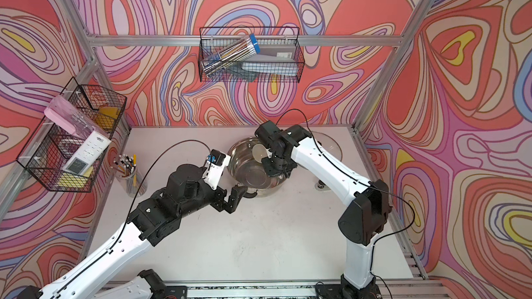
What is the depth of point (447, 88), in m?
0.75
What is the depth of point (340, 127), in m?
1.26
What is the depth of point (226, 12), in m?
0.86
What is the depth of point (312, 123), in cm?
126.1
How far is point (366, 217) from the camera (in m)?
0.48
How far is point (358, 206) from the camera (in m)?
0.47
